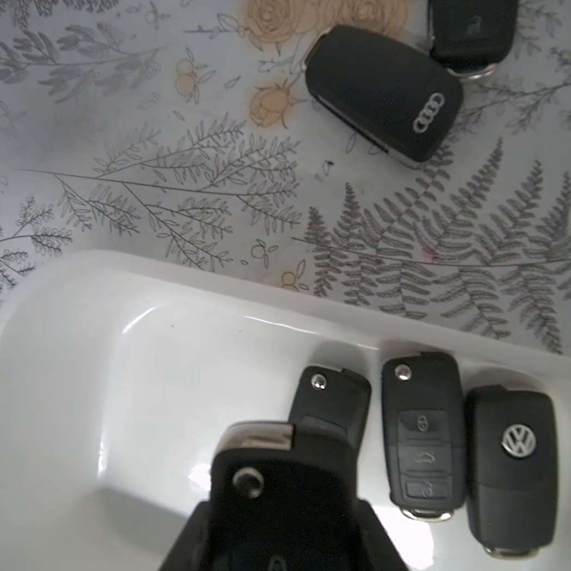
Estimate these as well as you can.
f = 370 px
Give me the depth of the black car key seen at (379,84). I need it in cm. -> 15 centimeters
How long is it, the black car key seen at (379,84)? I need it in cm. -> 7 centimeters
